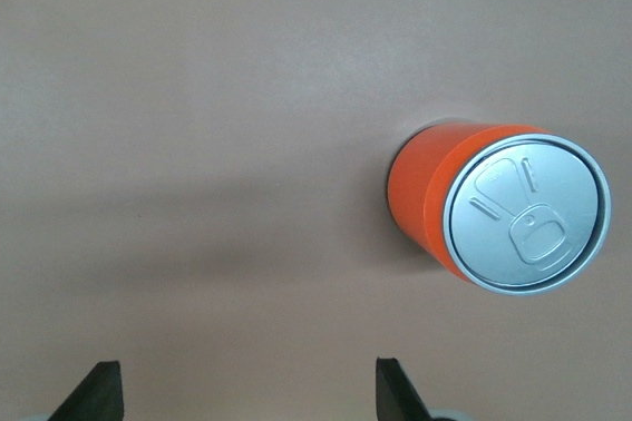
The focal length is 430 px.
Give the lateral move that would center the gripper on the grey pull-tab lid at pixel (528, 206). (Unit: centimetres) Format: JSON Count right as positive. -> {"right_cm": 26.1}
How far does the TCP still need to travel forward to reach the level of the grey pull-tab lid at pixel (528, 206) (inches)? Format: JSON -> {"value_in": 10.3}
